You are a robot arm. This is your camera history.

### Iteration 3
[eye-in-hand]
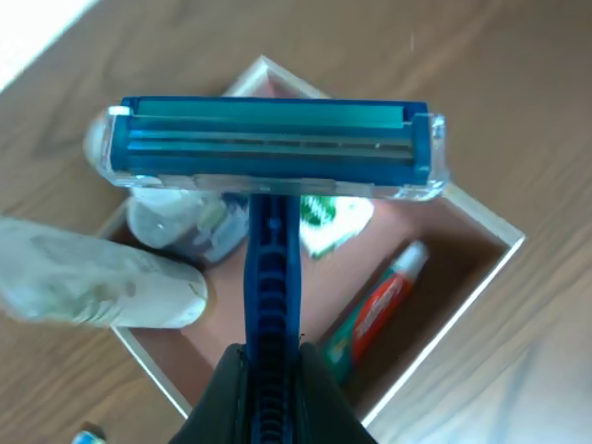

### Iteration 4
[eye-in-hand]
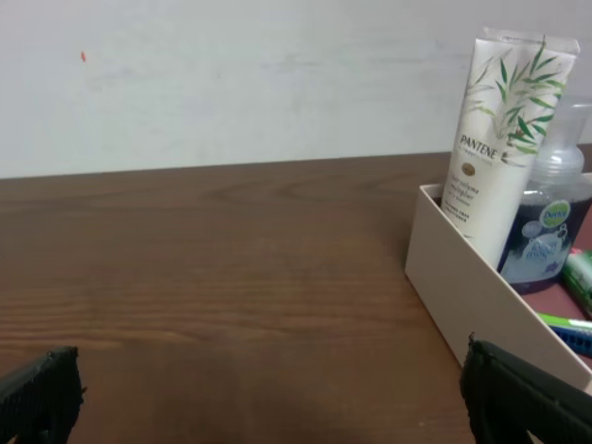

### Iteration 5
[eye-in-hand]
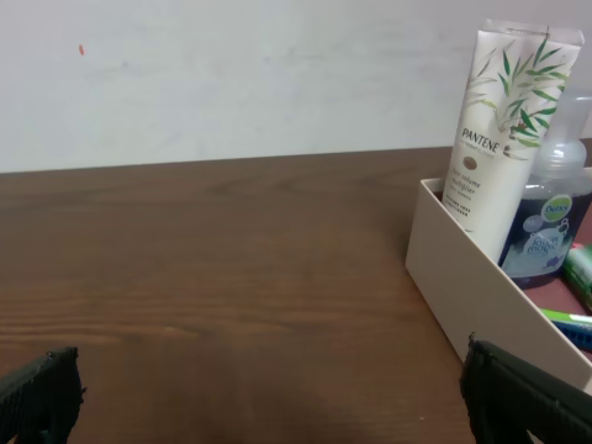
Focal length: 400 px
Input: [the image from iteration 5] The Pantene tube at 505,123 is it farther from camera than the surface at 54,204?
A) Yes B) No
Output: B
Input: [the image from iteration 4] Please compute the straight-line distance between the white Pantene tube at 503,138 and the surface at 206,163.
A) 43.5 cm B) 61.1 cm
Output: A
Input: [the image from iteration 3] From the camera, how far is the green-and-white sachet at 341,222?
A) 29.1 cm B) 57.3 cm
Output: A
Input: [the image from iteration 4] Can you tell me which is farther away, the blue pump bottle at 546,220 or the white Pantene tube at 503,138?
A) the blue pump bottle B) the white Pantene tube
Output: A
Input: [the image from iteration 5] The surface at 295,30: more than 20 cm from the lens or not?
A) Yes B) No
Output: A
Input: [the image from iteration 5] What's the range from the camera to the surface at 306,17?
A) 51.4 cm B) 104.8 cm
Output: A
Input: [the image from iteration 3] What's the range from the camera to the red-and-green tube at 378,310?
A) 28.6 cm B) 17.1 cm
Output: A
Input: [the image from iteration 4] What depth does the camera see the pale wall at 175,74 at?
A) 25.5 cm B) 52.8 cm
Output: B
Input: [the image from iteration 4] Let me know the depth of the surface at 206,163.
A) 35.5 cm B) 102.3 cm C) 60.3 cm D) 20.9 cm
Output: C
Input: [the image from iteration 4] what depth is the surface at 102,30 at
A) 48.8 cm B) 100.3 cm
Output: A
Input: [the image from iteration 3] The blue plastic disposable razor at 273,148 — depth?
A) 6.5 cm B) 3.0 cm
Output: A
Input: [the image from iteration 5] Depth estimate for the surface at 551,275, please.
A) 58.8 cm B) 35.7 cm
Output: B
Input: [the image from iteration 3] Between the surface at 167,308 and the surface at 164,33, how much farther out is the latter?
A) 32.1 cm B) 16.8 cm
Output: B
